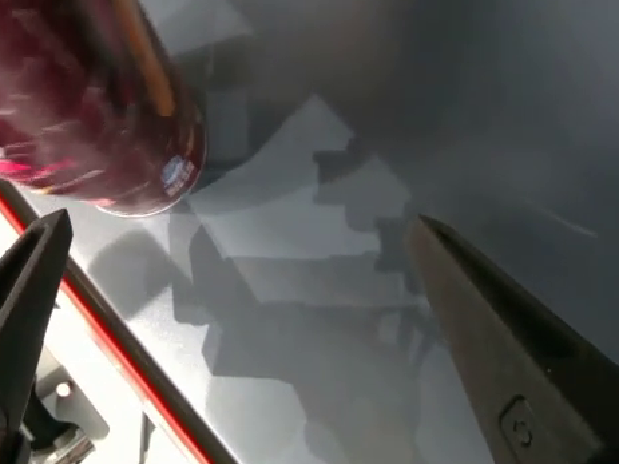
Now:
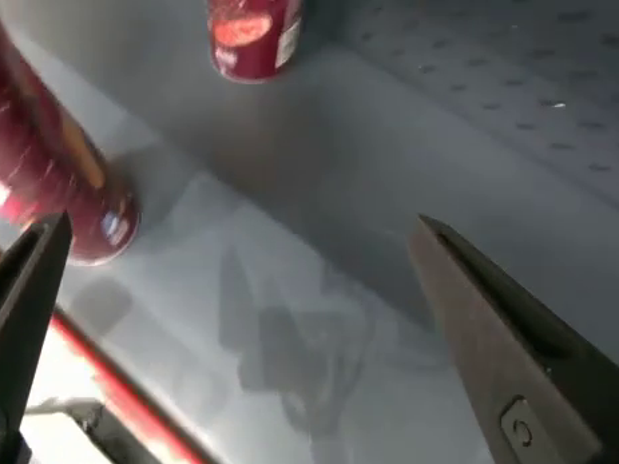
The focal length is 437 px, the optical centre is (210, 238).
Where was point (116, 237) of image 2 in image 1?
[176, 186]
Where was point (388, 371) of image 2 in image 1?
hidden
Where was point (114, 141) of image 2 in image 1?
[189, 33]
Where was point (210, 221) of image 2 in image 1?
[309, 176]
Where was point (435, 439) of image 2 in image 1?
out of view
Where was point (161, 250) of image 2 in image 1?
[233, 208]
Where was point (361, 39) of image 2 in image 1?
out of view
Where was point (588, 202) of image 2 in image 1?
out of view
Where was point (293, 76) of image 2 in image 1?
out of view
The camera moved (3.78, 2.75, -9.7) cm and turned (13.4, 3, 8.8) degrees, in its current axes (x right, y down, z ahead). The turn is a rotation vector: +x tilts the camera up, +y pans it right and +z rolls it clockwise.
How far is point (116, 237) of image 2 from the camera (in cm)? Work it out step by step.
Match in image 1: (176, 186)
Lens distortion: small
Without the rotation = (176, 186) rotated by (-13.4, -3, -8.8) degrees = (153, 296)
Parallax in y = 296 − 237 = 59 px
Pixels from centre = 296 − 238 = 58 px
Depth = (focal length × move down − pixels from centre × move ahead) / parallax = (437 × 2.75 − 58 × (-9.7)) / 59 = (1201.75 − (-562.6)) / 59 = 1764.35 / 59 = 29.9 cm
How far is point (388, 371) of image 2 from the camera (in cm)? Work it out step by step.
Match in image 1: hidden, so can't triangulate
Depth by eye ≈ 28.1 cm
